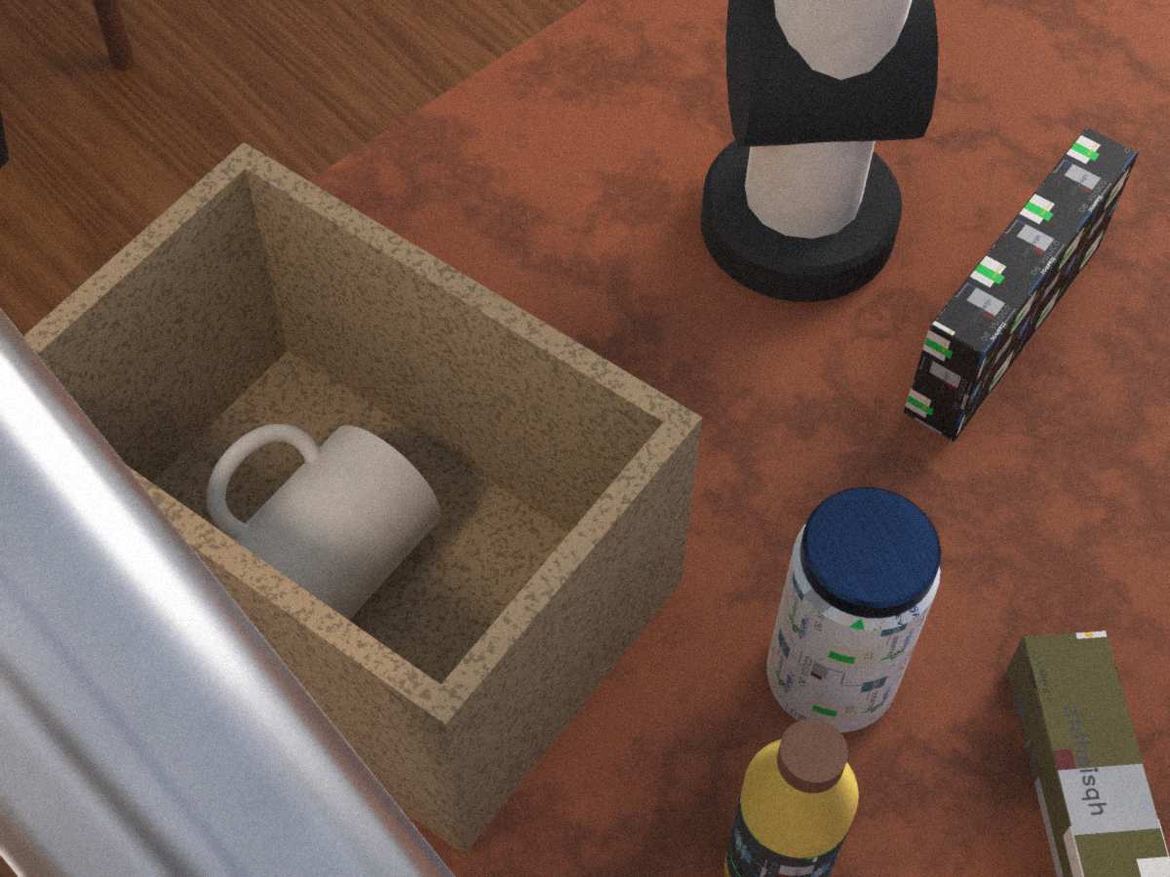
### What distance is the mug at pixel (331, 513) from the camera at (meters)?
Approx. 0.905 m.

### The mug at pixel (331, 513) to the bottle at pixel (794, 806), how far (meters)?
Approx. 0.296 m.

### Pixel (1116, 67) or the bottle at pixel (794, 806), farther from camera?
Pixel (1116, 67).

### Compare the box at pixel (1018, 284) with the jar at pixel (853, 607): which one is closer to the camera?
The jar.

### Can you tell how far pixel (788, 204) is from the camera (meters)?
Approx. 1.045 m.

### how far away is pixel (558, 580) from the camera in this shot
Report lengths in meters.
Approx. 0.783 m.

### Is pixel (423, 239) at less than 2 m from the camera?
Yes.

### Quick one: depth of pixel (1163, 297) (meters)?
Approx. 1.090 m.

